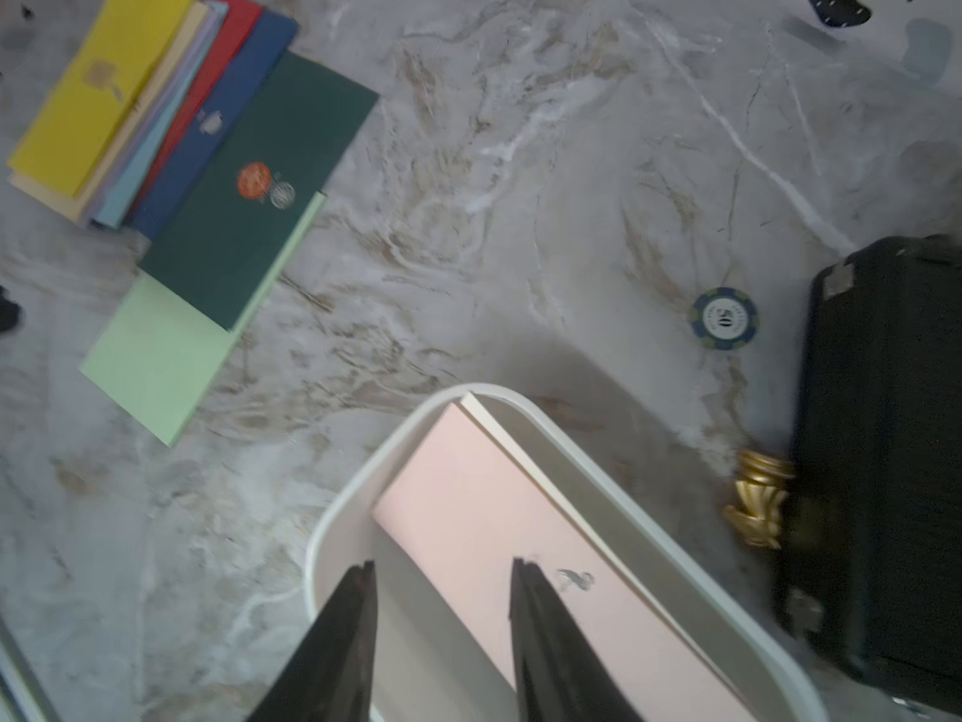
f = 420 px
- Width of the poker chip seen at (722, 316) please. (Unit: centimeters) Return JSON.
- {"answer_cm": 4.2}
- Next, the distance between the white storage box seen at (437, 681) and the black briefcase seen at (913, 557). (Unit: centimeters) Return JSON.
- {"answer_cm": 25.5}
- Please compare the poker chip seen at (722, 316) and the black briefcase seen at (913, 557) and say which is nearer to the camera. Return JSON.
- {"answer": "black briefcase"}
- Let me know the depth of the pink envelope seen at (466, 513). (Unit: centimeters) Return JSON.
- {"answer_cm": 22.8}
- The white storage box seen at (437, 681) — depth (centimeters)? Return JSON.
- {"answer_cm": 26.6}
